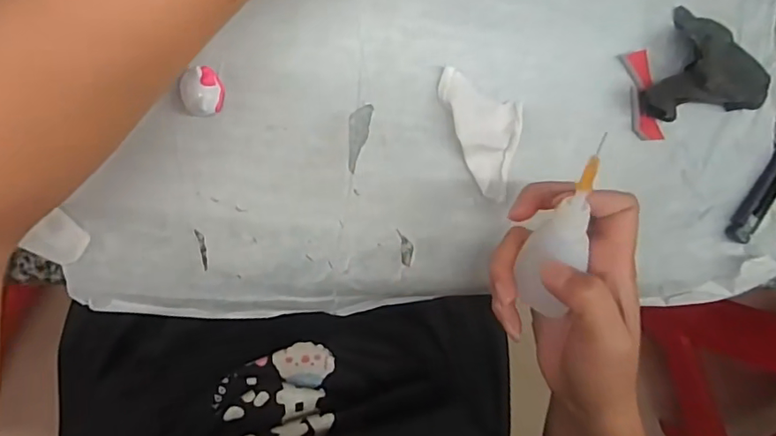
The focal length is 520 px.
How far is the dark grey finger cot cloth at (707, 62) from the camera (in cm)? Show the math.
Opposite edges: (640, 109), (769, 77)
True size ≈ 8.4 cm
Apparent size = √((769 − 640)² + (109 − 77)²) = 133 px
Distance = focal length × true size / apparent size = 520 × 8.4 / 133 = 32.8 cm
